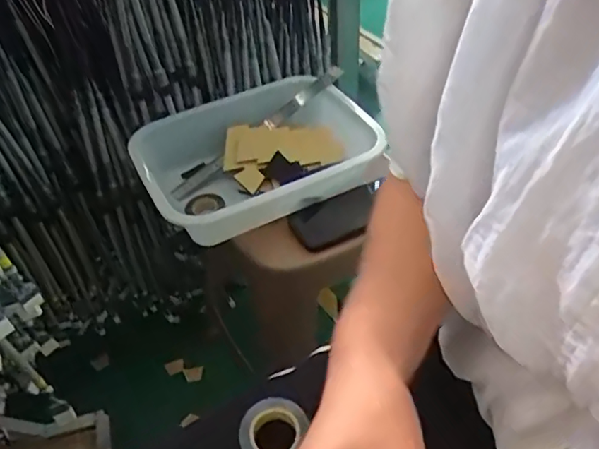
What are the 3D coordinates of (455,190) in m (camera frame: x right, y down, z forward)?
(0.082, -0.018, 0.296)

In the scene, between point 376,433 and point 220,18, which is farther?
point 220,18

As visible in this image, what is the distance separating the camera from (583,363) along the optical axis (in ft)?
0.846

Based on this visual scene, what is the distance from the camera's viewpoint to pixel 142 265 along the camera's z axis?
1032 millimetres

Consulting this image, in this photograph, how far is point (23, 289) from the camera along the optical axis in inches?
24.62

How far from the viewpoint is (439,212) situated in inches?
12.08

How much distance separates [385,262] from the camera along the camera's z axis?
0.339m

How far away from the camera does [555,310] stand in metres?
0.263

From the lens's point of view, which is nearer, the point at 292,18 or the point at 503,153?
the point at 503,153

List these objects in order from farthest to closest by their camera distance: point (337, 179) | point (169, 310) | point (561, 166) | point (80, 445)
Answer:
point (169, 310) > point (80, 445) > point (337, 179) > point (561, 166)

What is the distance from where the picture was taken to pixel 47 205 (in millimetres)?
925

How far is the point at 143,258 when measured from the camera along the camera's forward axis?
40.16 inches

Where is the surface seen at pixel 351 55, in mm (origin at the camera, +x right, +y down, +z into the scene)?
(92, -302, 1000)

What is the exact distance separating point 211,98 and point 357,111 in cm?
23.2

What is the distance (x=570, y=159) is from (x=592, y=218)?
0.026 m

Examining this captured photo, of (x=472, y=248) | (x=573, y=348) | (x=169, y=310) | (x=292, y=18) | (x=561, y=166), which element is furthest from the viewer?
(x=169, y=310)

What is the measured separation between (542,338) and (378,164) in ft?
1.749

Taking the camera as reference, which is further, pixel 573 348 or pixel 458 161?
pixel 458 161

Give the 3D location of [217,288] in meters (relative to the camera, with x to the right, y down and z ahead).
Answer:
(-0.182, 0.141, 1.232)

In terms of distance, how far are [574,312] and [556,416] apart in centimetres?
10.4

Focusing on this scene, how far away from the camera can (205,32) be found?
0.821 meters

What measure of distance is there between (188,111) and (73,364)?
0.625 meters

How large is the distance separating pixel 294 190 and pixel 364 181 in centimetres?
12.8
